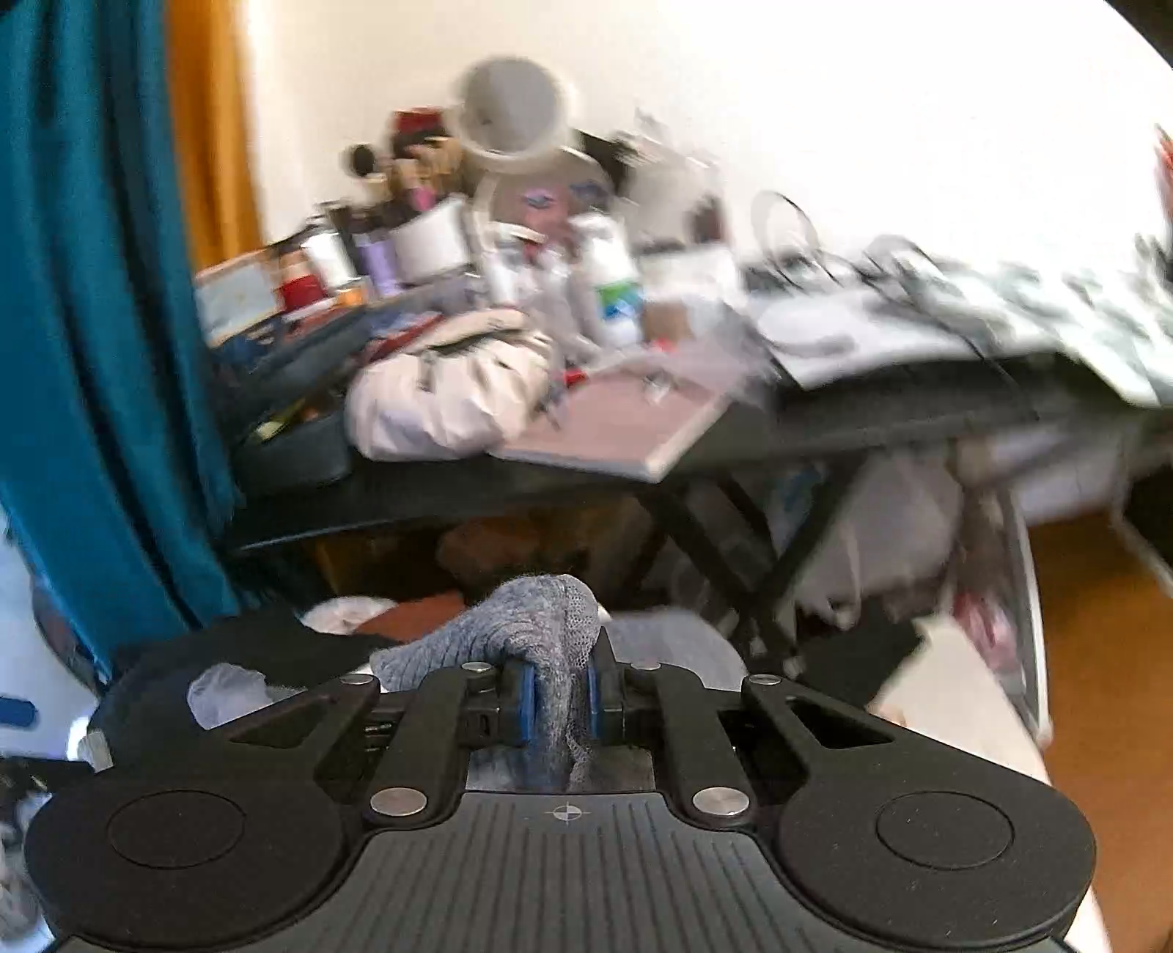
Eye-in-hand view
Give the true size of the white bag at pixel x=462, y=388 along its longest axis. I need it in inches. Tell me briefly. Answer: Roughly 9.1 in.
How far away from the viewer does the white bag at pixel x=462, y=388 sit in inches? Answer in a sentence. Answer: Its depth is about 18.6 in.
